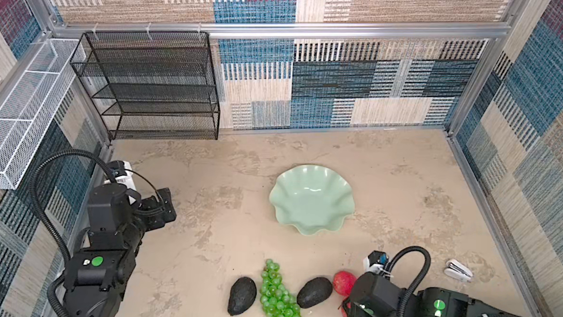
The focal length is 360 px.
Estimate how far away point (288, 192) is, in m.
1.047
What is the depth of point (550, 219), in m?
0.855
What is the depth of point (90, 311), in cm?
47.3
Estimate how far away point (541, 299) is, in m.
0.892
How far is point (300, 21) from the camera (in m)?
0.973
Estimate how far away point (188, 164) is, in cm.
115.5
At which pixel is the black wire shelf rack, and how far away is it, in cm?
(144, 85), 112.5 cm
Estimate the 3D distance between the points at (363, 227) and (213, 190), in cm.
44.5
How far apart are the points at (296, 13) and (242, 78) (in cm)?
25.9
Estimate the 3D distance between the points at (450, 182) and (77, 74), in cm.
108.4
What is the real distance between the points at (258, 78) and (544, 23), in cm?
73.4
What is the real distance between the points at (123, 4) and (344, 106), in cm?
72.2
